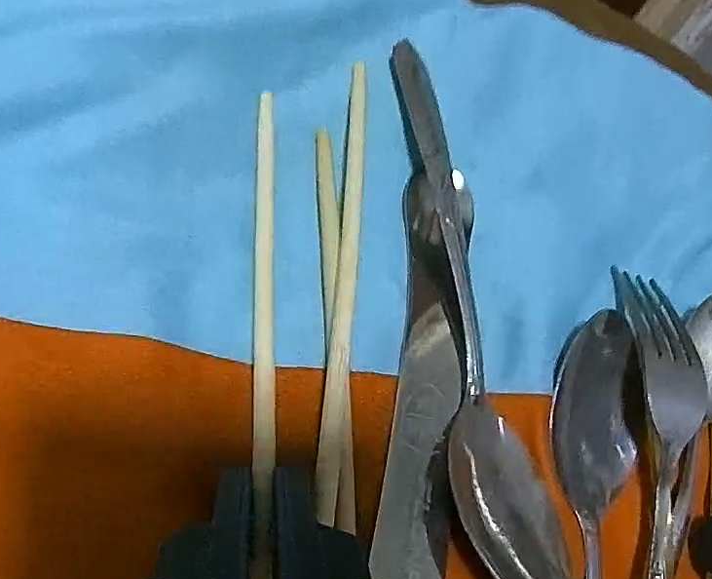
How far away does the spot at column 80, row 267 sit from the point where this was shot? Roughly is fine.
About 5 inches
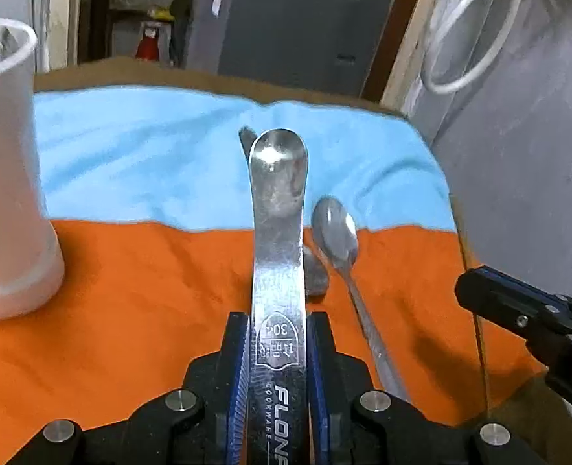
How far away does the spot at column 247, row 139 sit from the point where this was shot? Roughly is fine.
About 13 inches
